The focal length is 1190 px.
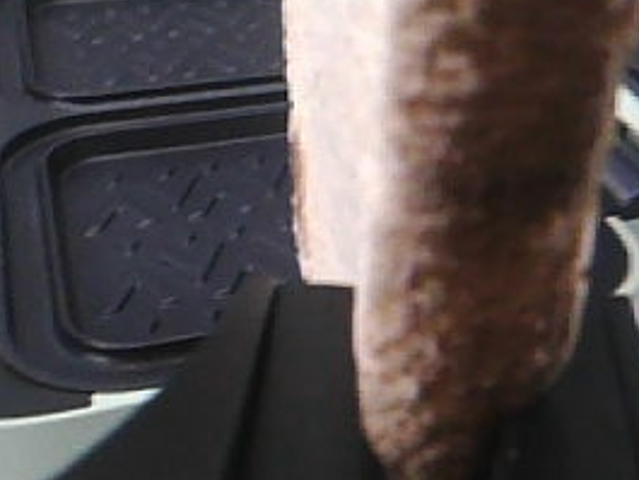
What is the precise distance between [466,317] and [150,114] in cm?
26.6

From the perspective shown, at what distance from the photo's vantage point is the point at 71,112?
0.337 metres

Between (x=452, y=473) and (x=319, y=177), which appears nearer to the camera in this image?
(x=452, y=473)

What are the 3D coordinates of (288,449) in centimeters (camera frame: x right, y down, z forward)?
(-0.2, 1.6, 9.3)

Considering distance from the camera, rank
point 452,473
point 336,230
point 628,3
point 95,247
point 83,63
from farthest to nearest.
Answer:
1. point 83,63
2. point 95,247
3. point 336,230
4. point 452,473
5. point 628,3

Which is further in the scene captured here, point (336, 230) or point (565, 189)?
point (336, 230)

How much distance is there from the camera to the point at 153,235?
0.290 m

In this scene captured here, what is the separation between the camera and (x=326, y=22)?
143 mm

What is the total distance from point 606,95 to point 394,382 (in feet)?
0.091

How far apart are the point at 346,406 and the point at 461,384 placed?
0.51 inches

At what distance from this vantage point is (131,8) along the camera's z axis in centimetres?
41.6

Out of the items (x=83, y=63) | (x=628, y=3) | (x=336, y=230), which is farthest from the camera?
(x=83, y=63)

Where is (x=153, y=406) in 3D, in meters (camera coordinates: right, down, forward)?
(-0.013, 0.013, 0.095)

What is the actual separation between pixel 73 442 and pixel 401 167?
17.6cm

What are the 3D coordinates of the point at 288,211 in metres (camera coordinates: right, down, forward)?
(-0.008, -0.007, 0.299)

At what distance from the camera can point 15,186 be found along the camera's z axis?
0.307 m

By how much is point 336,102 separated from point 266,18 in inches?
10.93

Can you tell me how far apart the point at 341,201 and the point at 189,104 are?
0.208 m

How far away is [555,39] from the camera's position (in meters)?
0.071

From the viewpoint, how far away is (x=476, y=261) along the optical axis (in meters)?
0.081

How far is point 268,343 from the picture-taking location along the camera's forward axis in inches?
4.19

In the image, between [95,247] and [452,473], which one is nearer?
[452,473]

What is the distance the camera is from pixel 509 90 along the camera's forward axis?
0.073m
